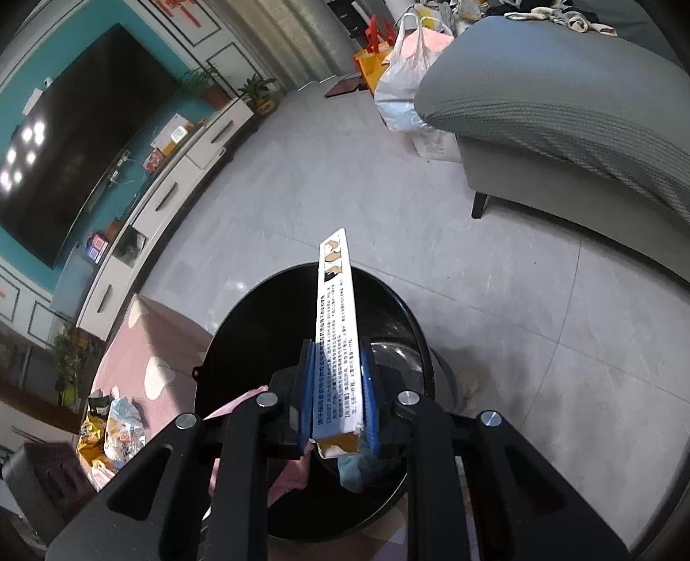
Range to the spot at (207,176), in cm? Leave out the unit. 171.1
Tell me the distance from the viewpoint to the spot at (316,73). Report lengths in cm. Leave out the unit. 179.8
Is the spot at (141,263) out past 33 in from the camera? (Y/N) Y
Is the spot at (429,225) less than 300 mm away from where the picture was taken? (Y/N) N
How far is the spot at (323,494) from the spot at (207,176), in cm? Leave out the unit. 203.7
